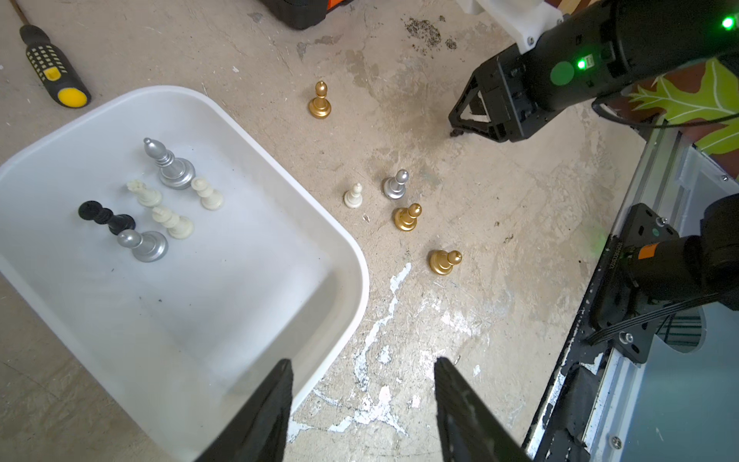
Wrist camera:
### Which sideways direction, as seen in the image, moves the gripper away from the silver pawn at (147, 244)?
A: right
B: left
A: right

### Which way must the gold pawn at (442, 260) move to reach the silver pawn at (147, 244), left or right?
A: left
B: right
A: left

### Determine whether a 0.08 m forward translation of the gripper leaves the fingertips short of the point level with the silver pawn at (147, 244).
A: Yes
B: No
A: Yes

